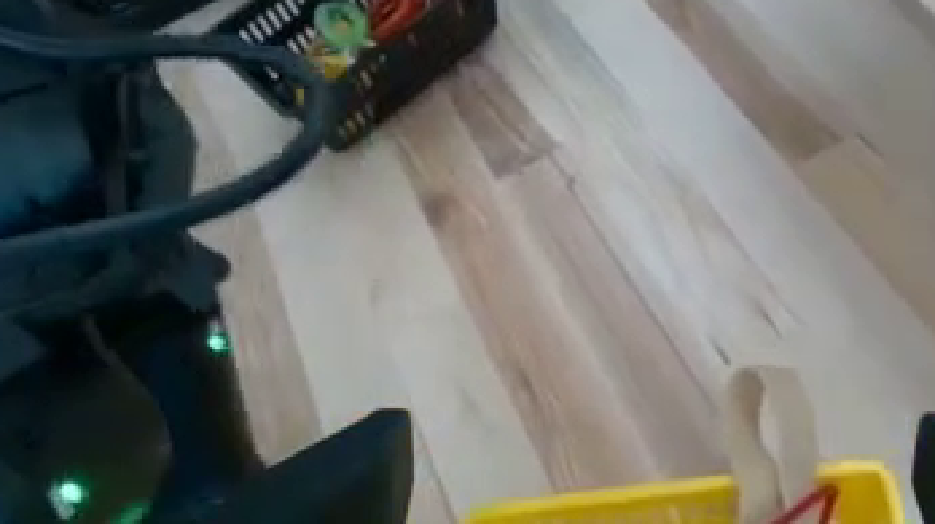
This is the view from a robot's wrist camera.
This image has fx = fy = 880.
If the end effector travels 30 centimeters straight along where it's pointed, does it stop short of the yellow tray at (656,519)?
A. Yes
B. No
B
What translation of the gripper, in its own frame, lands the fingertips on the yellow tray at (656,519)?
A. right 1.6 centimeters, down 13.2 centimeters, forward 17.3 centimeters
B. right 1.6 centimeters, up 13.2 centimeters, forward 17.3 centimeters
A
